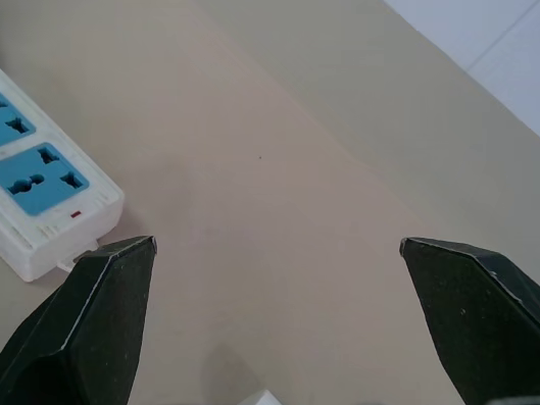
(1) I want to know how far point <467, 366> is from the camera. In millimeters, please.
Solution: 78
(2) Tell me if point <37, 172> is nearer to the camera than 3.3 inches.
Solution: no
